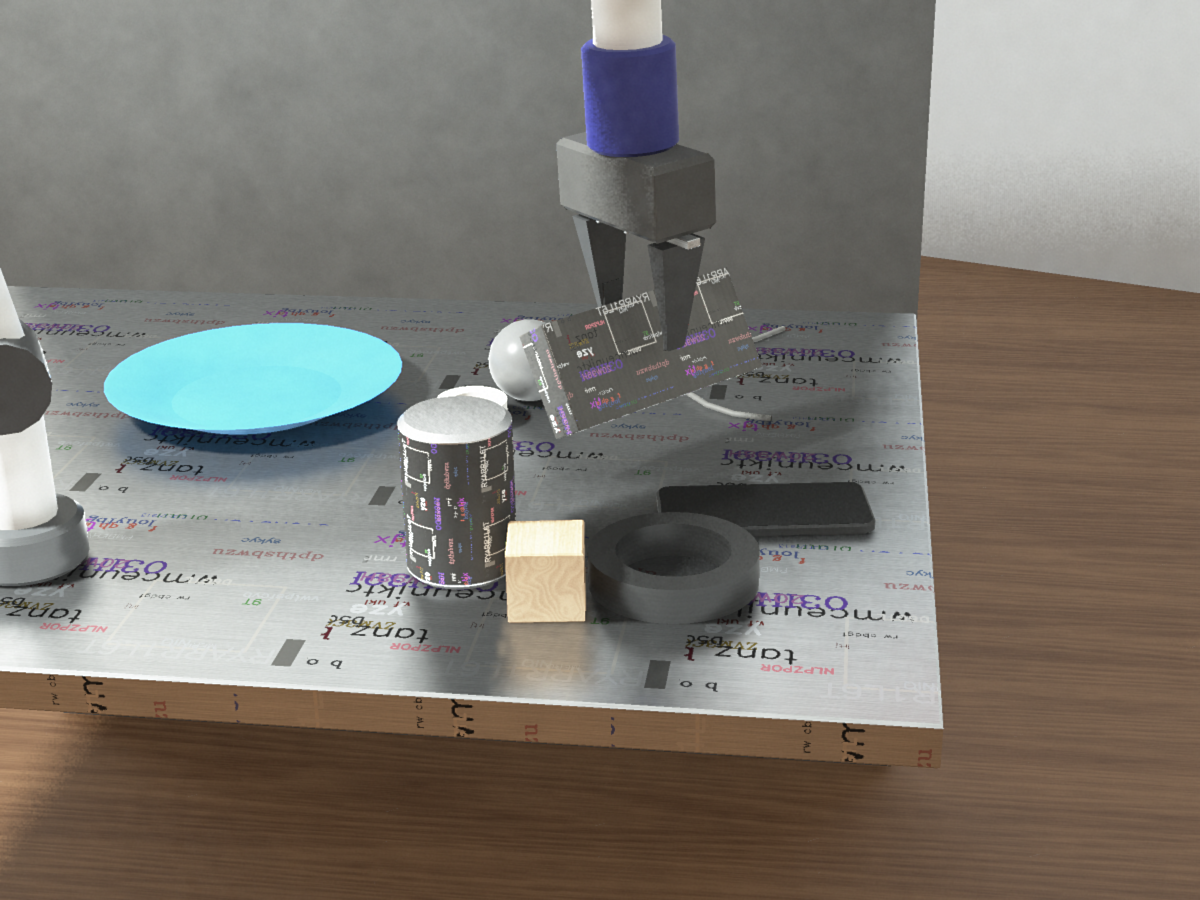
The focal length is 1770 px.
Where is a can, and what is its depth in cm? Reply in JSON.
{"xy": [457, 490], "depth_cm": 112.2}
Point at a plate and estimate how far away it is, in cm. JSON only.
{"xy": [253, 377], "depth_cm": 150.2}
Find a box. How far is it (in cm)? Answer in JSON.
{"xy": [632, 357], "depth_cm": 129.1}
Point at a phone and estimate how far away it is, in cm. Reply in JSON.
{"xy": [777, 507], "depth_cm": 124.1}
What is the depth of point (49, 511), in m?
1.179
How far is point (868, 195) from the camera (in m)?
1.812
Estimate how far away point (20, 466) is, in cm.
115.2
